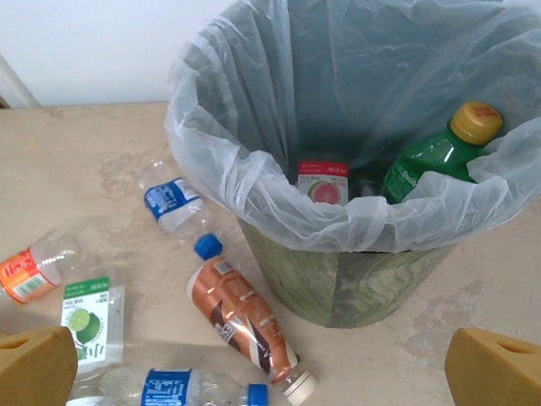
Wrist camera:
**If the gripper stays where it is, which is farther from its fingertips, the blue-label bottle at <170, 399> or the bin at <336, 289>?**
the blue-label bottle

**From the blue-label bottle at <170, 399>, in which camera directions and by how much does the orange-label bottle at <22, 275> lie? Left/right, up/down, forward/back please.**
left 18.8 centimeters, up 9.5 centimeters and forward 8.9 centimeters

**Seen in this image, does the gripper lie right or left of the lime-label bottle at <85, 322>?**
right

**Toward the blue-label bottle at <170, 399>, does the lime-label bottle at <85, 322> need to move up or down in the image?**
down

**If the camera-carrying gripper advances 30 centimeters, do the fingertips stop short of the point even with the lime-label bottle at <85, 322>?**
no

